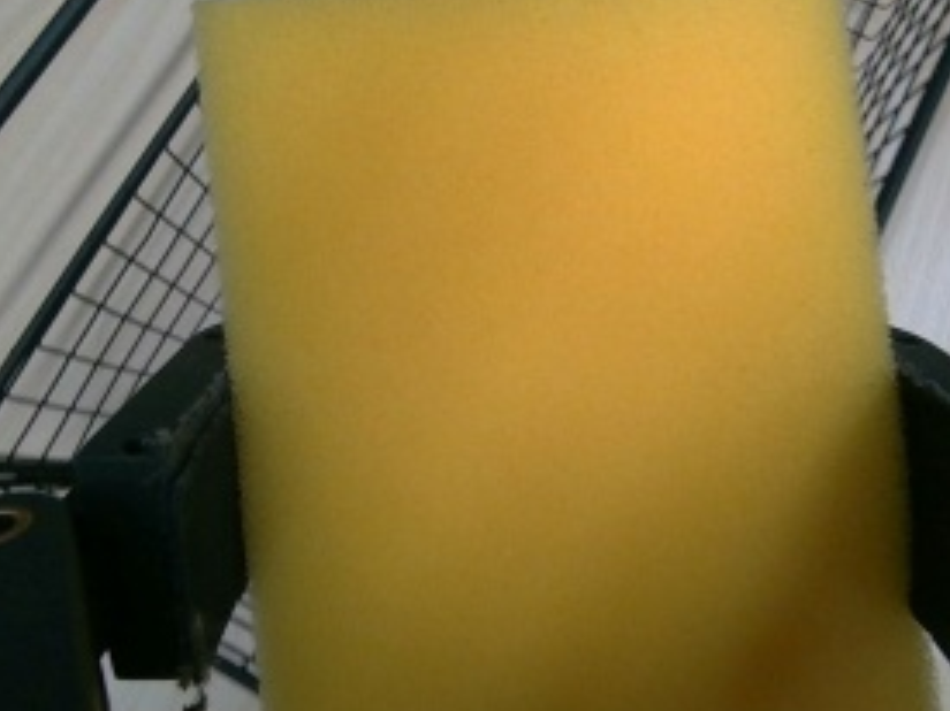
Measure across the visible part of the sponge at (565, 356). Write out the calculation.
Actual span ≈ 6.7 cm
Edges: (238, 390), (884, 324)
Apparent span = √((884 − 238)² + (390 − 324)²) = 649 px
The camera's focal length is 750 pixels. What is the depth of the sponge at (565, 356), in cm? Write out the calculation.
Distance from the camera = focal length × actual span ÷ apparent span = 750 × 6.7 ÷ 649 = 7.7 cm
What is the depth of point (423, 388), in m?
0.071
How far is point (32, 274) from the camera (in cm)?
23.8
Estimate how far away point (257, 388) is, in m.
0.075
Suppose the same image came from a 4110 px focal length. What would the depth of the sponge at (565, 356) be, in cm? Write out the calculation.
Distance from the camera = focal length × actual span ÷ apparent span = 4110 × 6.7 ÷ 649 = 42.4 cm
